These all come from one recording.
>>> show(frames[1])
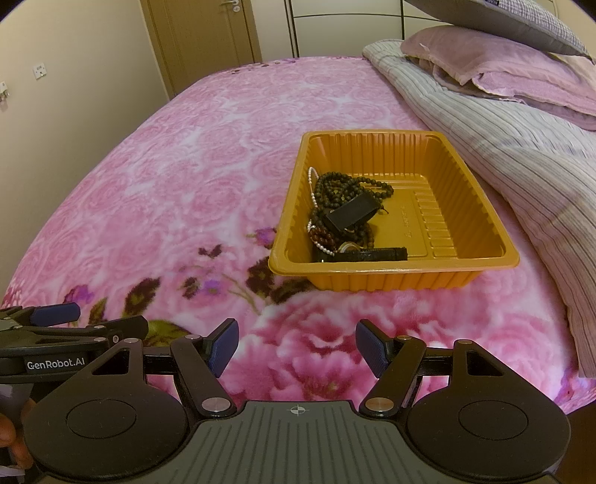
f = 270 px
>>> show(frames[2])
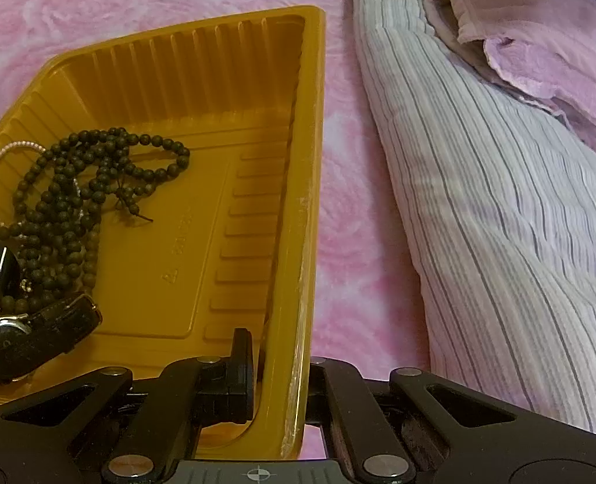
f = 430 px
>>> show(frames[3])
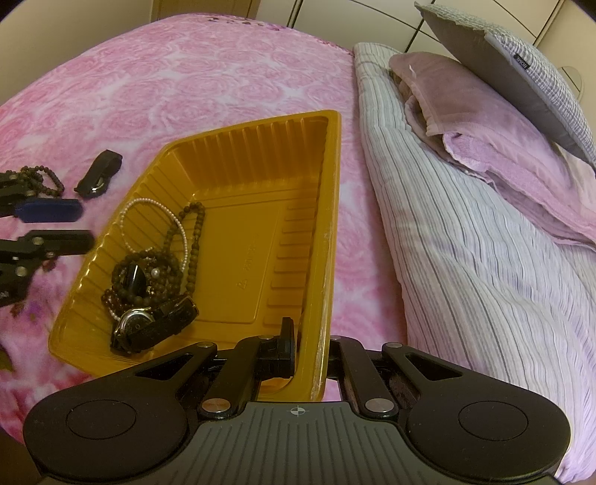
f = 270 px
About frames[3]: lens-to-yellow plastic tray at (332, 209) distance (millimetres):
156
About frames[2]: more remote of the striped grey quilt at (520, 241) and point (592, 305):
striped grey quilt at (520, 241)
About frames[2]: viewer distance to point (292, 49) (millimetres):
259
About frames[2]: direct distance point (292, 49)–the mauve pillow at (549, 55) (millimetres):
268
